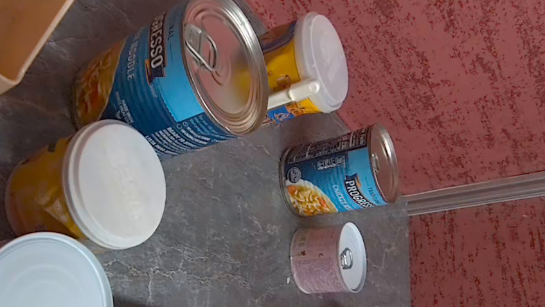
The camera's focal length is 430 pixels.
> How broad is the small pink can @ <328, 249> (inches)?
My estimate is 3.6 inches.
> Using depth, how far is the blue-labelled can @ <178, 80> from the small pink can @ <328, 249> (inches)?
Just about 11.9 inches.
> Pick the nearer of the small pink can @ <328, 249> and the blue-labelled can @ <178, 80>.
That's the blue-labelled can.
